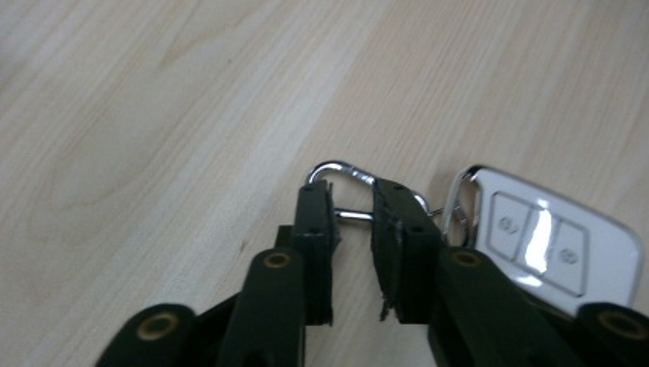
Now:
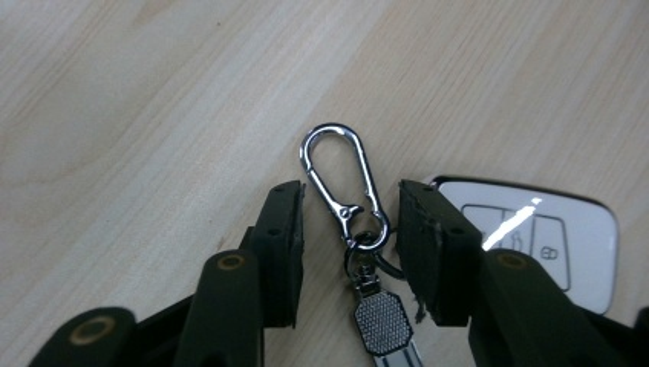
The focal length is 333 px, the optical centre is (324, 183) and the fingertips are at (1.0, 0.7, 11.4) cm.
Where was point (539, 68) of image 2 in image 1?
[511, 69]
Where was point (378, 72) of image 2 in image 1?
[369, 87]
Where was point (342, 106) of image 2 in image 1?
[340, 118]
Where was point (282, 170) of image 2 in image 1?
[293, 177]
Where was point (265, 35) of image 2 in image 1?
[269, 66]
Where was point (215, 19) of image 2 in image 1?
[226, 57]
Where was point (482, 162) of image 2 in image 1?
[472, 154]
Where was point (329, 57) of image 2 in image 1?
[326, 78]
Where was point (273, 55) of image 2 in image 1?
[277, 81]
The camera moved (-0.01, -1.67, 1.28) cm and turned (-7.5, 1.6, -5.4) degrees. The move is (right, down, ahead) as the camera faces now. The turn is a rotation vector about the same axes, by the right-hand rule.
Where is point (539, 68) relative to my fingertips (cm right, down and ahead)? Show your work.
Match in image 1: (511, 69)
Lens distortion: small
With the camera's turn undone = (511, 69) rotated by (7.5, -1.6, 5.4) degrees = (520, 39)
Disparity in y = 39 - 68 = -29 px
Pixels from centre = 39 - 183 = -144 px
Depth = (focal length * move down - pixels from centre * move ahead) / disparity = (333 * (-1.67) - (-144) * 1.28) / (-29) = (-556.11 - (-184.32)) / (-29) = -371.79 / (-29) = 12.8 cm
Right of the camera ≈ 8.4 cm
Down from the camera ≈ -4.5 cm
From the fingertips = (right, down, depth) - fingertips = (8.4, -4.5, 12.8) - (1.0, 0.7, 11.4) = (7.4, -5.2, 1.4) cm
Is that point where the fingertips would close? no
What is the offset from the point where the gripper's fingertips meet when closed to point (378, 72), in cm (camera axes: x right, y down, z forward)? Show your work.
Match in image 1: (369, 87)
Lens distortion: small
With the camera's turn undone = (369, 87) rotated by (7.5, -1.6, 5.4) degrees = (373, 43)
Disparity in y = 43 - 72 = -29 px
Pixels from centre = 43 - 183 = -140 px
Depth = (focal length * move down - pixels from centre * move ahead) / disparity = (333 * (-1.67) - (-140) * 1.28) / (-29) = (-556.11 - (-179.2)) / (-29) = -376.91 / (-29) = 13.0 cm
Right of the camera = (x - centre x) * depth / focal length = (378 - 324) * 13.0 / 333 = 2.1 cm
Down from the camera = (y - centre y) * depth / focal length = (72 - 183) * 13.0 / 333 = -4.3 cm
From the fingertips = (right, down, depth) - fingertips = (2.1, -4.3, 13.0) - (1.0, 0.7, 11.4) = (1.1, -5.0, 1.6) cm
Is that point where the fingertips would close? no
